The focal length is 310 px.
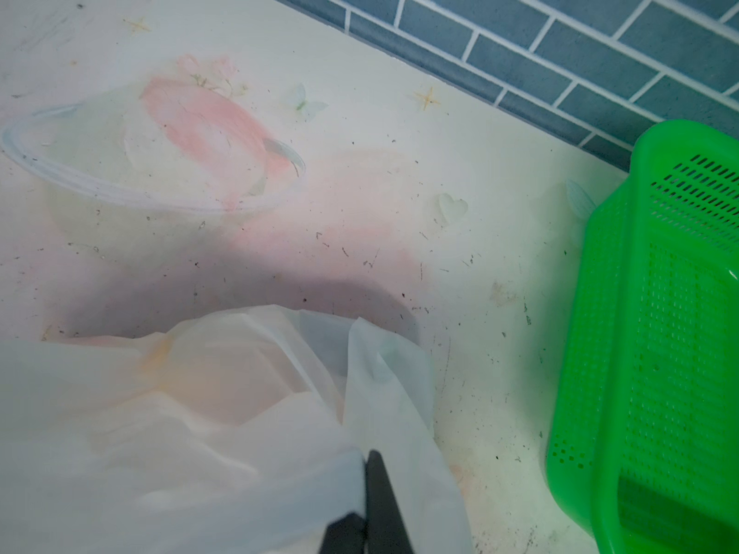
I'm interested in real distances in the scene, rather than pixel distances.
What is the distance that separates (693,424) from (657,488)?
0.253 feet

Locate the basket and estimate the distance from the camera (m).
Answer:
(677, 336), 0.349 m

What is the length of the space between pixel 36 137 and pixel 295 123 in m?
0.240

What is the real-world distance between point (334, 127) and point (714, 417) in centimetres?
48.9

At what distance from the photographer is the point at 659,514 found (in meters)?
0.289

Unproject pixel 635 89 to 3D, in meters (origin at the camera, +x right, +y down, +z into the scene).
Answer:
(0.289, -0.191, 0.357)

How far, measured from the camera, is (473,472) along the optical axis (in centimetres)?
27.1

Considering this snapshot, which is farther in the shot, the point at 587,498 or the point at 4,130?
the point at 4,130

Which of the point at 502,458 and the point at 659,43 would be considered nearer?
the point at 502,458

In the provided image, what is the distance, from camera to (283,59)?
362mm

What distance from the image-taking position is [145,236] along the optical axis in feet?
0.913

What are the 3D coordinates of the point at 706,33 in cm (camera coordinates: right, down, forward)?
(30.6, -20.8, 30.3)

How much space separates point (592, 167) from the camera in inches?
15.74

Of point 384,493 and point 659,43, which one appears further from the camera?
point 659,43

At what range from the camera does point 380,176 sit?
0.340 metres

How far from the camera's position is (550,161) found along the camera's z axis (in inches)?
15.36

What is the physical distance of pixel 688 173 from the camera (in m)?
0.327

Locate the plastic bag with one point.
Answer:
(197, 432)

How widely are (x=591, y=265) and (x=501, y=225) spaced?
0.309ft

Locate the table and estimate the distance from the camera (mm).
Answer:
[485, 287], 325 mm
